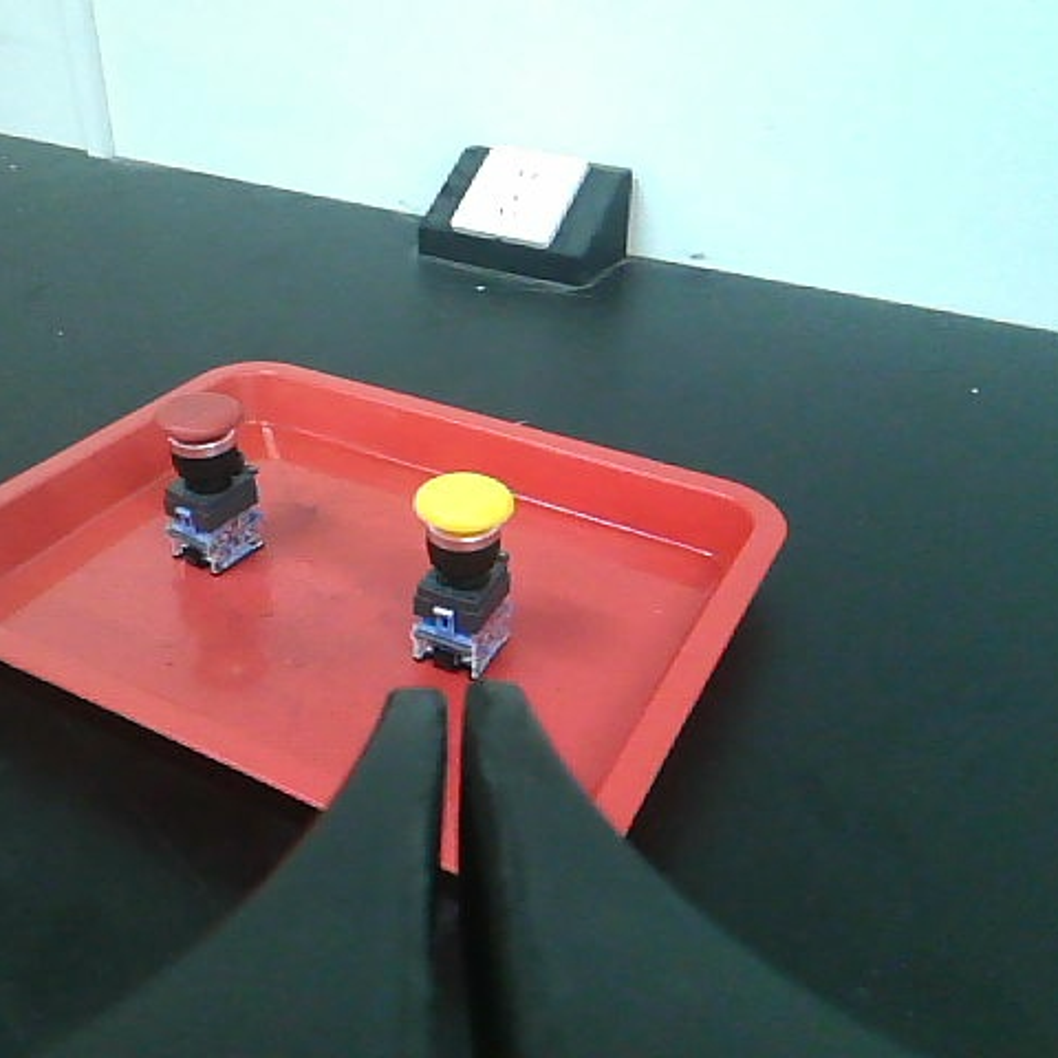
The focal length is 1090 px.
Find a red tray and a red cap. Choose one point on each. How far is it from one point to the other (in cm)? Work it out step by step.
Red tray: at (265, 666), depth ≈ 44.9 cm
Red cap: at (192, 417), depth ≈ 47.5 cm
Offset across the image ≈ 11.1 cm
Depth offset = 47.5 − 44.9 = 2.6 cm
Straight-line distance = √(offset across the image² + depth offset²) = √(11.1² + 2.6²) = 11.4 cm
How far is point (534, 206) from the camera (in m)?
0.844
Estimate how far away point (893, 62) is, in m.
0.728
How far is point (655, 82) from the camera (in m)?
0.815
